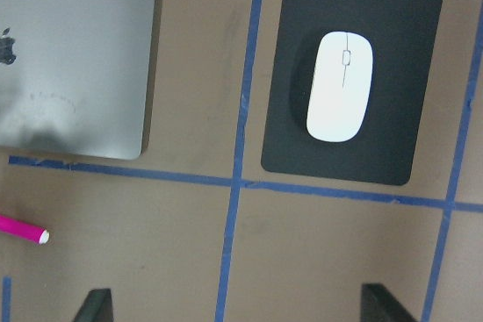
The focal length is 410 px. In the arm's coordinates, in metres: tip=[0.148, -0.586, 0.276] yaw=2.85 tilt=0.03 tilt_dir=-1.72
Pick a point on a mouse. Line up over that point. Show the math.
Mouse: at (341, 84)
Going straight down, the gripper lands at: (216, 179)
Error right in the picture: about 0.126 m
Error up in the picture: about 0.097 m
Picture right, in the arm's axes = (cos(yaw), sin(yaw)) = (cos(2.85), sin(2.85)) = (-0.958, 0.287)
Picture up, in the arm's axes = (-sin(yaw), cos(yaw)) = (-0.287, -0.958)
Move = error right * picture right + error up * picture up = 0.126 * (-0.958, 0.287) + 0.097 * (-0.287, -0.958) = (-0.149, -0.057) m
Goal = tip + move = (0.148, -0.586) + (-0.149, -0.057) = (-0.001, -0.643) m
Length of the move = sqrt((-0.149)^2 + (-0.057)^2) = 0.160 m
Lined up to begin with (within 0.02 m)? 0.160 >= 0.02, so no
